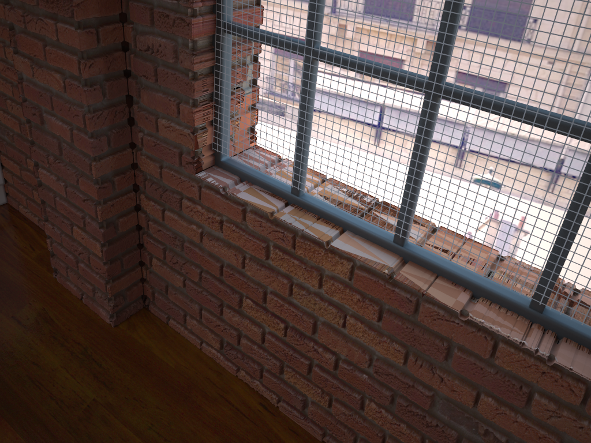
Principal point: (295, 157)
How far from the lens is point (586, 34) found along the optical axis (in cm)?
386

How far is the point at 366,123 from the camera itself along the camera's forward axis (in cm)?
501

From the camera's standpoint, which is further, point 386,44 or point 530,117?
point 386,44

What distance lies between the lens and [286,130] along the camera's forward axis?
5483mm

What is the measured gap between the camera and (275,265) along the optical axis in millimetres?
1359

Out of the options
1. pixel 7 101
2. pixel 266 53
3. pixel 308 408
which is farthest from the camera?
pixel 266 53

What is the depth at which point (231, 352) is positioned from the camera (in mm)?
1642

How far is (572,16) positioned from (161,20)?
3607 millimetres

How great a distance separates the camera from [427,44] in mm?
4435

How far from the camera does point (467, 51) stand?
4.30 metres

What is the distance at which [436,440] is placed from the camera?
4.02 ft

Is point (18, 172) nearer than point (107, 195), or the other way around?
point (107, 195)

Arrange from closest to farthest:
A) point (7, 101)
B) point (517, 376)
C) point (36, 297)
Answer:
point (517, 376)
point (36, 297)
point (7, 101)

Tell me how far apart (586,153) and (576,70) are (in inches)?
27.9

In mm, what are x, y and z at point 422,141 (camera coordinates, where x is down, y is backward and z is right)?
(-35, -1059, 264)

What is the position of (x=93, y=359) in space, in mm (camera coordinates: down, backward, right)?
(669, -1687, -672)

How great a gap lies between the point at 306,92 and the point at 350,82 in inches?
149

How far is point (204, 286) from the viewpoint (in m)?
1.61

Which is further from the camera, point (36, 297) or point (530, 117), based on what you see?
point (36, 297)

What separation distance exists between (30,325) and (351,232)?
126 centimetres

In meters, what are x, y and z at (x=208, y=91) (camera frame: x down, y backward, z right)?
(-0.18, -1.36, -0.23)

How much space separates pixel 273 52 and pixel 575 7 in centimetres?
269

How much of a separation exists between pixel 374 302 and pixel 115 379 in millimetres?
950
